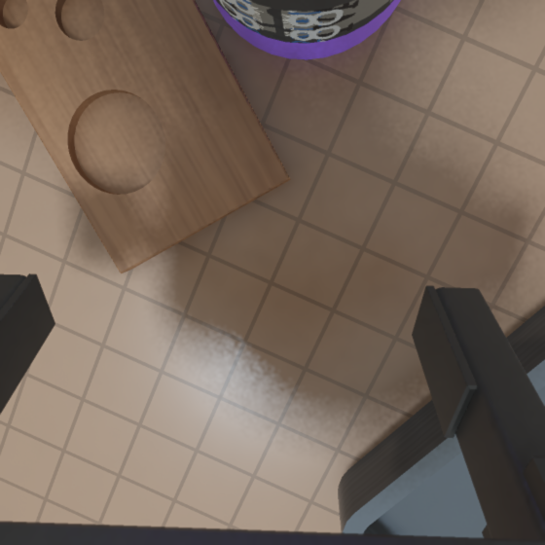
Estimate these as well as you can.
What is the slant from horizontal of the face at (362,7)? approx. 90°
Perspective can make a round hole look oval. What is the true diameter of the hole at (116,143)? approx. 3.2 cm
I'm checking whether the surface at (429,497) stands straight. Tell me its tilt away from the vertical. approx. 90°
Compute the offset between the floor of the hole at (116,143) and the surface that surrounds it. approx. 0.4 cm
